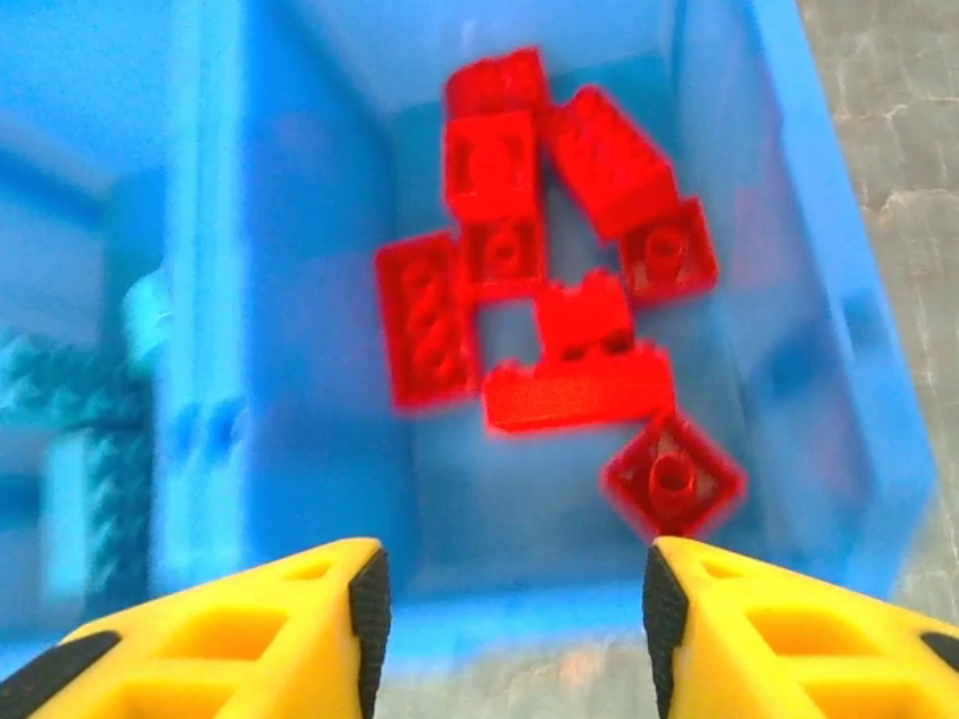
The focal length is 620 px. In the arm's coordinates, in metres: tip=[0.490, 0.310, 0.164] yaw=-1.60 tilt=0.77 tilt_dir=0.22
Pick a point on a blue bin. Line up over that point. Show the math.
Blue bin: pixel (311, 61)
Going straight down, the gripper lands at: (603, 536)
Offset right in the picture ≈ -0.086 m
Offset up in the picture ≈ 0.157 m
Picture right, in the arm's axes = (cos(yaw), sin(yaw)) = (cos(-1.60), sin(-1.60)) = (-0.029, -1.000)
Picture up, in the arm's axes = (-sin(yaw), cos(yaw)) = (1.000, -0.029)
Move = offset right × picture right + offset up × picture up = -0.086 × (-0.029, -1.000) + 0.157 × (1.000, -0.029) = (0.159, 0.081) m
Goal = tip + move = (0.490, 0.310) + (0.159, 0.081) = (0.649, 0.391) m
Length of the move = √(0.159² + 0.081²) = 0.178 m
Lined up before moving (within 0.02 m)? 0.178 ≥ 0.02, so no
